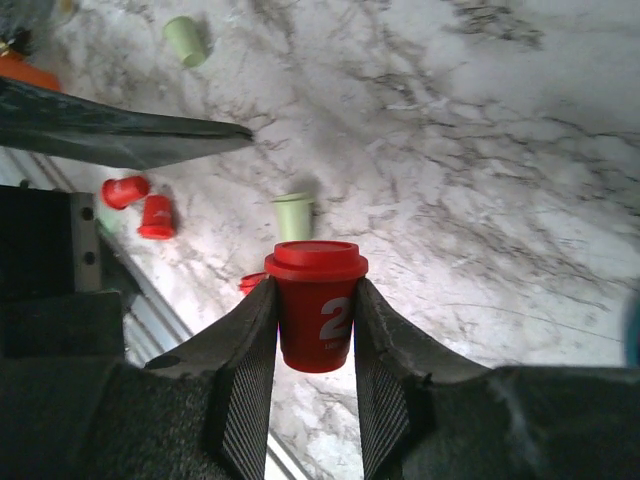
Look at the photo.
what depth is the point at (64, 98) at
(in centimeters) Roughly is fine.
13 cm.
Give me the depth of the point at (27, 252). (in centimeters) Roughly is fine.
16 cm.
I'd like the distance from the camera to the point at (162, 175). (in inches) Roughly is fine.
17 in.
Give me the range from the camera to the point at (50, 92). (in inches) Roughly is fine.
5 in.
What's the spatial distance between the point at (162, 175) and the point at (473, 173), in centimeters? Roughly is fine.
32 cm.
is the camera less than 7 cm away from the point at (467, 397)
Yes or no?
Yes.
